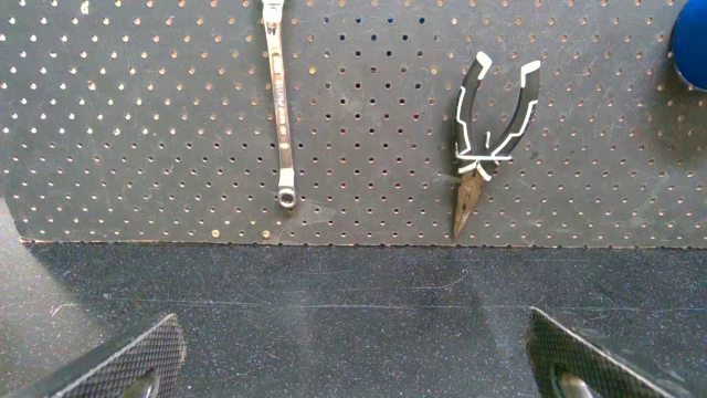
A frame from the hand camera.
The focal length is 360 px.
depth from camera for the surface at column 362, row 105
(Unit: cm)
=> 31.3
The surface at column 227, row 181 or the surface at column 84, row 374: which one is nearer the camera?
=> surface at column 84, row 374
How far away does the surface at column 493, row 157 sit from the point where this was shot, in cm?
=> 29.4
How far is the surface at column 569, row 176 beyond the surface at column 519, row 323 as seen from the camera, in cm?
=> 5.2
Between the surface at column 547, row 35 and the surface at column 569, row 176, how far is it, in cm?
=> 12.8
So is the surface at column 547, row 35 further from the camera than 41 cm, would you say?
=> nope
